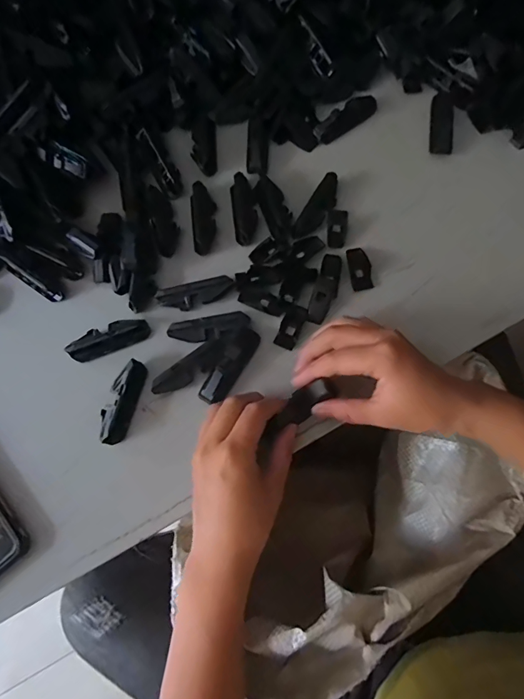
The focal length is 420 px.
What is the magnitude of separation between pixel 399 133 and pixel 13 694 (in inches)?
62.24

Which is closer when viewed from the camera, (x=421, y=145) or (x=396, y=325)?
(x=396, y=325)

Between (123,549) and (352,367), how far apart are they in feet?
0.760

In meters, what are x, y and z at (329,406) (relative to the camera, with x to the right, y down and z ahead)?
(0.052, 0.044, 0.323)

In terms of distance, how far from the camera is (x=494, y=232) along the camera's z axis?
401 mm

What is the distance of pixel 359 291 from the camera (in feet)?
1.259

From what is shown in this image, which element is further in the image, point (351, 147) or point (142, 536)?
point (351, 147)

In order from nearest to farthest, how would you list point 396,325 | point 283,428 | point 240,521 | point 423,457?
point 240,521
point 283,428
point 396,325
point 423,457

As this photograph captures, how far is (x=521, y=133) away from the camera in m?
0.420

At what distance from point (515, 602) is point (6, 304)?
643 millimetres

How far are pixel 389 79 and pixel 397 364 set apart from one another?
1.108 feet

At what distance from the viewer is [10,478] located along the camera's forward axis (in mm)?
350

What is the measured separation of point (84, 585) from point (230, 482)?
0.992ft

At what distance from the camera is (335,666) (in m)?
0.393

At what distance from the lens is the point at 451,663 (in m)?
0.351

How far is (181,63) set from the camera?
0.412m

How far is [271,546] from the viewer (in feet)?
1.745

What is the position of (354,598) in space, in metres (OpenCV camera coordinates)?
(0.086, 0.230, 0.387)

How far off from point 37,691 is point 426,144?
5.318 feet

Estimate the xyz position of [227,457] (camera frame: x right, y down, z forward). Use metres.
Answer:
(-0.023, 0.073, 0.283)

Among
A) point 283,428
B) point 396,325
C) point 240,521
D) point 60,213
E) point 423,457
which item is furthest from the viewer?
point 423,457

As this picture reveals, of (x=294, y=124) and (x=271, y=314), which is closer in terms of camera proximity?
(x=271, y=314)

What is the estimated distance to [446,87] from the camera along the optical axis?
1.438 feet
